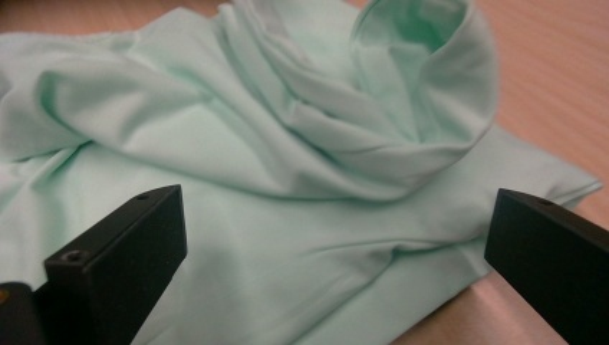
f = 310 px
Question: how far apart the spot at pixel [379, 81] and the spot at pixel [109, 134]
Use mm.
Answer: about 97 mm

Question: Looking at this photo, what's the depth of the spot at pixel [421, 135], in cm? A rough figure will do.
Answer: about 10 cm

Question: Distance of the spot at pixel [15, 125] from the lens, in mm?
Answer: about 105 mm

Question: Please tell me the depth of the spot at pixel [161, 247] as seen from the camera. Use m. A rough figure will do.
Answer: about 0.07 m

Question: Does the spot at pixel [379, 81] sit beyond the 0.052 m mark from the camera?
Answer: yes

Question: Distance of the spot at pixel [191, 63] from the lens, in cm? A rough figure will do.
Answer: about 12 cm

